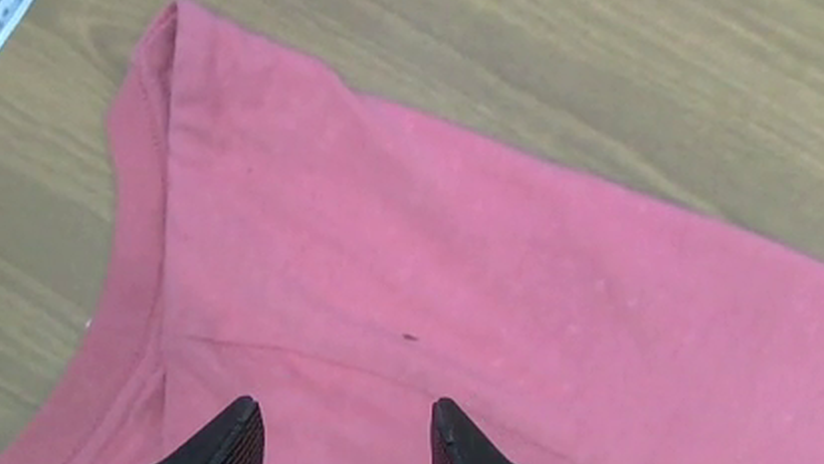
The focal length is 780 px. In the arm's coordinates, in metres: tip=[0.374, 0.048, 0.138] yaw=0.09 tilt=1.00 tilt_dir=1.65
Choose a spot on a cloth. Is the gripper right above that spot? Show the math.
Cloth: pixel (337, 255)
Going straight down, the gripper lands at: (352, 419)
Offset right in the image ≈ -0.005 m
Offset up in the image ≈ 0.058 m
Image right, in the arm's axes = (cos(yaw), sin(yaw)) = (cos(0.09), sin(0.09)) = (0.996, 0.090)
Image up, in the arm's axes = (-sin(yaw), cos(yaw)) = (-0.090, 0.996)
Move = offset right * image right + offset up * image up = -0.005 * (0.996, 0.090) + 0.058 * (-0.090, 0.996) = (-0.010, 0.057) m
Goal = tip + move = (0.374, 0.048) + (-0.010, 0.057) = (0.364, 0.105) m
Length of the move = sqrt((-0.010)^2 + 0.057^2) = 0.058 m
Lined up (within 0.02 m)? 0.058 >= 0.02, so no
